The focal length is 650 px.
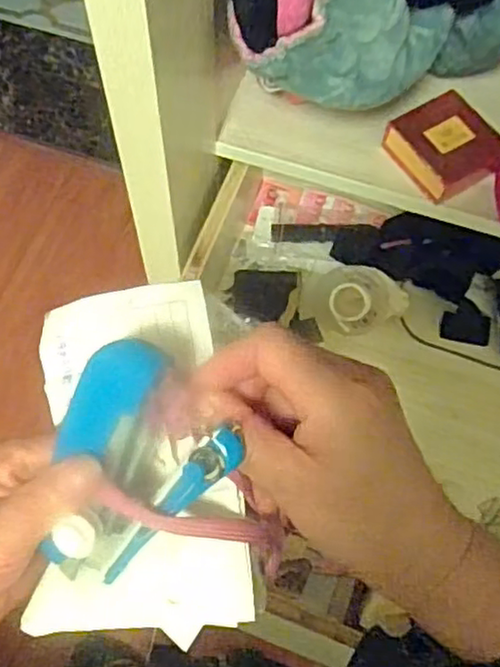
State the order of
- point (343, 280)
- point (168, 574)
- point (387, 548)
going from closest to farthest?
point (387, 548)
point (168, 574)
point (343, 280)

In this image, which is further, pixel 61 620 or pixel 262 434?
pixel 61 620

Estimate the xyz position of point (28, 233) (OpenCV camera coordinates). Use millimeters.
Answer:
(-527, -236, 1507)

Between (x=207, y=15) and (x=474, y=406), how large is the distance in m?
0.427

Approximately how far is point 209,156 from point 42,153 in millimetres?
1159

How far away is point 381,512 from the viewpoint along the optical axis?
24.2 cm

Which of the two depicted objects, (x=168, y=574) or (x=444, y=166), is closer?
(x=168, y=574)

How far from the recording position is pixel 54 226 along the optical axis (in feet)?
4.951

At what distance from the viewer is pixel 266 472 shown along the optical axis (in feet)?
0.840

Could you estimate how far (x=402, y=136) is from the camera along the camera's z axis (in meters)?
0.587

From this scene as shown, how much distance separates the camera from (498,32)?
530 millimetres

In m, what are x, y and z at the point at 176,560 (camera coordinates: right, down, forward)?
(-0.032, 0.097, 0.273)

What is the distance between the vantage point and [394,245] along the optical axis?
0.698m

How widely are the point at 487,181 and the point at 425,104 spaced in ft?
0.294

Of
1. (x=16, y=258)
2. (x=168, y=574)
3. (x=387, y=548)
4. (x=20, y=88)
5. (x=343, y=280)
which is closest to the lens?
(x=387, y=548)

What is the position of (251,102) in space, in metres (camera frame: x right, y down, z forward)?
(0.000, -0.210, 0.610)

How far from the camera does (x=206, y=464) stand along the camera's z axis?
0.810 ft

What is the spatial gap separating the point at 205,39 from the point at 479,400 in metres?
0.416

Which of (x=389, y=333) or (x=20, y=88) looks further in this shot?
(x=20, y=88)

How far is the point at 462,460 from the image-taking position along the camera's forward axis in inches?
24.92

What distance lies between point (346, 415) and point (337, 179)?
1.370 ft

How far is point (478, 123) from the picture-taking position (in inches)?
22.93

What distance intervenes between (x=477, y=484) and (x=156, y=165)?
0.405 metres
